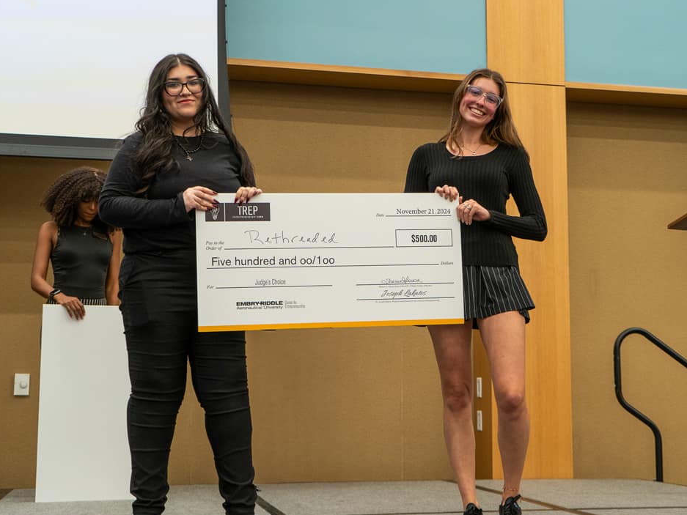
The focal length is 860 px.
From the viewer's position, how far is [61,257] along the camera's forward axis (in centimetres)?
356

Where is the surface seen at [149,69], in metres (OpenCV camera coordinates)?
(-0.86, -0.83, 3.88)

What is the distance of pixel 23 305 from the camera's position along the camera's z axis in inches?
164

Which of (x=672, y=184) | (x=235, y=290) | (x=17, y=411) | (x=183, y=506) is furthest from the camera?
(x=672, y=184)

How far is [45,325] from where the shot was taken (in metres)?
3.39

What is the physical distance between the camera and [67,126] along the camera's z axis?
380 cm

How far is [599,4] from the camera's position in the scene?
15.3ft

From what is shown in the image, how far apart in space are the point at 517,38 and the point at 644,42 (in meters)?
0.75

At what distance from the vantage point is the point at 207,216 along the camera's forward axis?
2222 mm

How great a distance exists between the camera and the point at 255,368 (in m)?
4.34

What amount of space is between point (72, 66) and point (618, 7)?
2.87 m

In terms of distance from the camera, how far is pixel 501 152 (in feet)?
8.19

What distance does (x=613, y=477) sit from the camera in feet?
15.1

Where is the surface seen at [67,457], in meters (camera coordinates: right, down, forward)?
(-1.06, 0.77, 3.35)

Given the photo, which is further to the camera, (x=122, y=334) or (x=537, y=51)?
(x=537, y=51)

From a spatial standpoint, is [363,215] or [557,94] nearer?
[363,215]

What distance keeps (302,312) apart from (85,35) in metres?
2.20

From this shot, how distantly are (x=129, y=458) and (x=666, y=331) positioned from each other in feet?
9.90

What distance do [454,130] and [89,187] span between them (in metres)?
1.69

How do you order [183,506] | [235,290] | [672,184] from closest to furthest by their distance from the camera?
[235,290]
[183,506]
[672,184]

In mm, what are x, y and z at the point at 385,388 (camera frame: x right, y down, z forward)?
(216, 677, 4445)

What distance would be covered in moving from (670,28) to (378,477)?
291 cm
